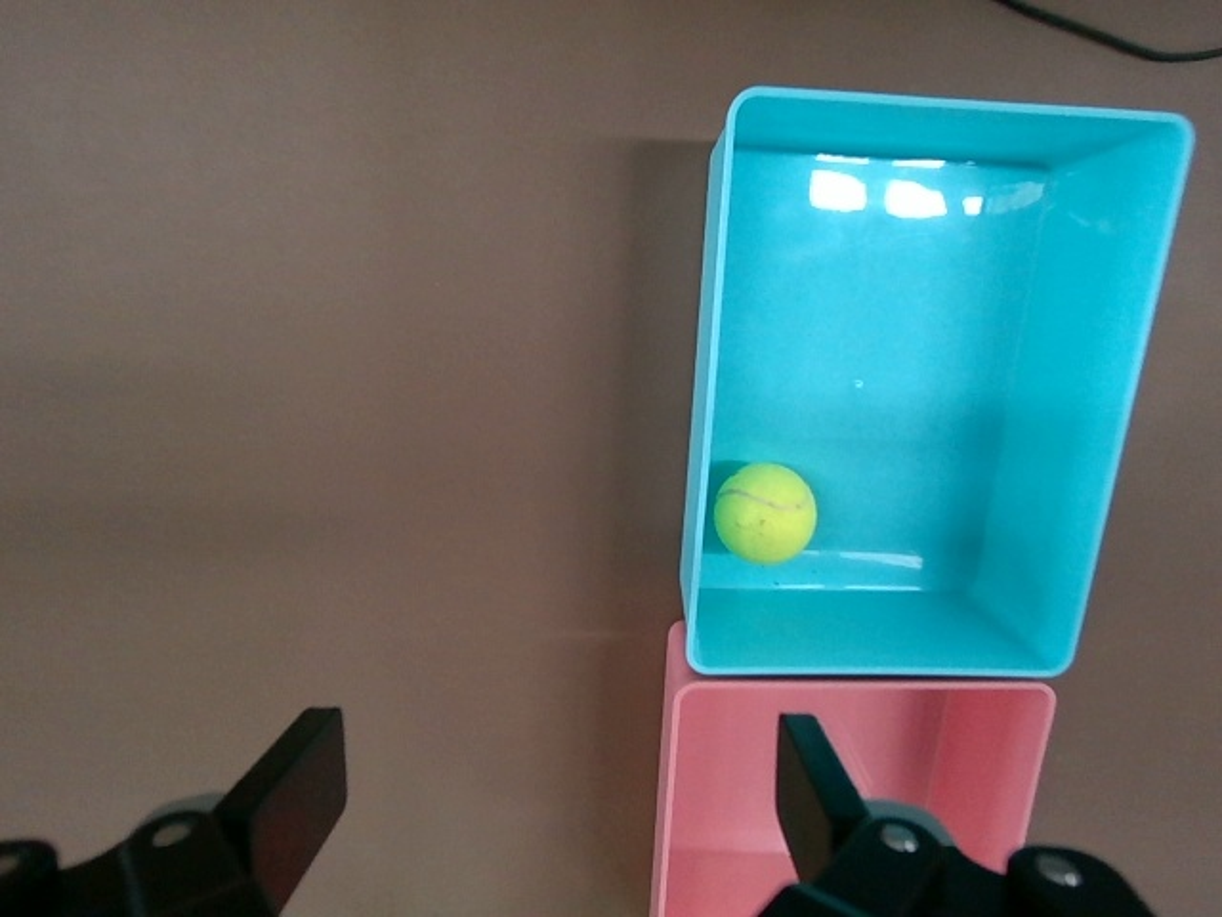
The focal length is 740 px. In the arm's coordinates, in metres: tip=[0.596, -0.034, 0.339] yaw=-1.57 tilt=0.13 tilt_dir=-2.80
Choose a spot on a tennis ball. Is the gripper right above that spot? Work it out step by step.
Tennis ball: at (766, 511)
Spot straight below the gripper: (572, 433)
Gap right in the picture ≈ 0.119 m
Gap up in the picture ≈ -0.040 m
Picture right, in the arm's axes = (cos(yaw), sin(yaw)) = (cos(-1.57), sin(-1.57)) = (0.001, -1.000)
Picture up, in the arm's axes = (-sin(yaw), cos(yaw)) = (1.000, 0.001)
Move = gap right × picture right + gap up × picture up = 0.119 × (0.001, -1.000) + (-0.040) × (1.000, 0.001) = (-0.040, -0.119) m
New position = tip + move = (0.596, -0.034) + (-0.040, -0.119) = (0.556, -0.153) m
Length of the move = √((-0.040)² + (-0.119)²) = 0.126 m
Lined up (within 0.02 m)? 0.126 ≥ 0.02, so no
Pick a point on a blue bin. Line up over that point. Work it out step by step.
Blue bin: at (936, 268)
Spot straight below the gripper: (572, 433)
Gap right in the picture ≈ 0.239 m
Gap up in the picture ≈ 0.105 m
Picture right, in the arm's axes = (cos(yaw), sin(yaw)) = (cos(-1.57), sin(-1.57)) = (0.001, -1.000)
Picture up, in the arm's axes = (-sin(yaw), cos(yaw)) = (1.000, 0.001)
Move = gap right × picture right + gap up × picture up = 0.239 × (0.001, -1.000) + 0.105 × (1.000, 0.001) = (0.105, -0.239) m
New position = tip + move = (0.596, -0.034) + (0.105, -0.239) = (0.701, -0.273) m
Length of the move = √(0.105² + (-0.239)²) = 0.261 m
Lined up to begin with (within 0.02 m)? 0.261 ≥ 0.02, so no
